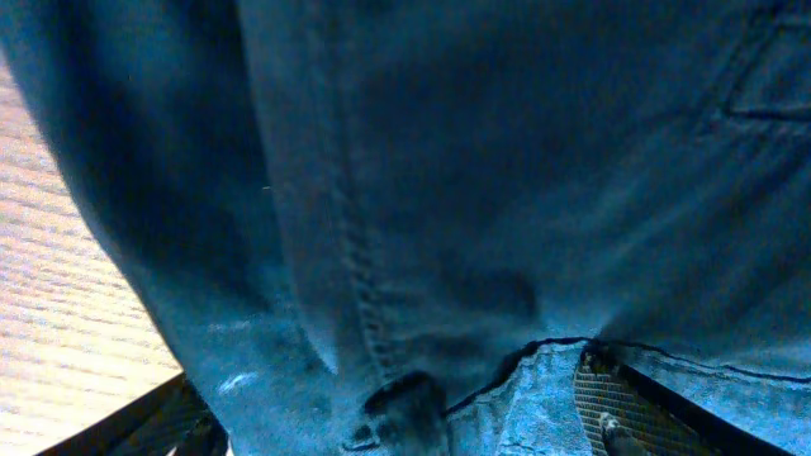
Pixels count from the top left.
to point at the garment at (401, 188) how must the gripper move in left right and up down
Report lengths in millimeters.

1 to the left; 44 up

How far away from the viewer does the garment at (401, 188) sit, in millimeters? Leave out the unit.

80

